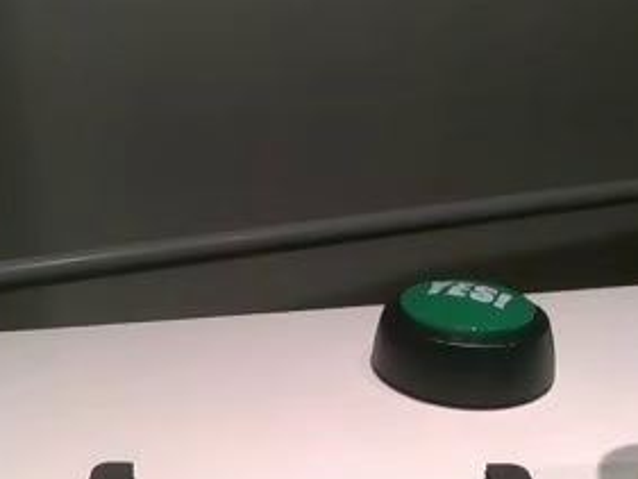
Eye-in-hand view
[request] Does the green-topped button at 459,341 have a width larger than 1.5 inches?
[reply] Yes.
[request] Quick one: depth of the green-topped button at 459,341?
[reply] Roughly 386 millimeters.
